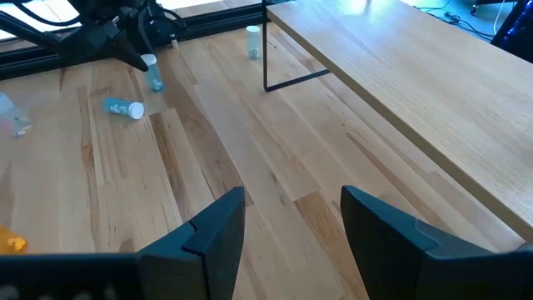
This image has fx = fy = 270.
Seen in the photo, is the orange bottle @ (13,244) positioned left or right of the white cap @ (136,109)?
Left.
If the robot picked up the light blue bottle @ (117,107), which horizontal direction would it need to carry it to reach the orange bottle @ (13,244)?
Left.
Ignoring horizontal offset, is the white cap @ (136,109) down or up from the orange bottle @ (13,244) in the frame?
Up.
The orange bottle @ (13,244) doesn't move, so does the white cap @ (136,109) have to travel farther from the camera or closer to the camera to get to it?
Closer.
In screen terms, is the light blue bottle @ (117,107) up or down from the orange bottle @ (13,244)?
Up.
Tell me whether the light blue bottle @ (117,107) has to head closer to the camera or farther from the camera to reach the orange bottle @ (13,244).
Closer.
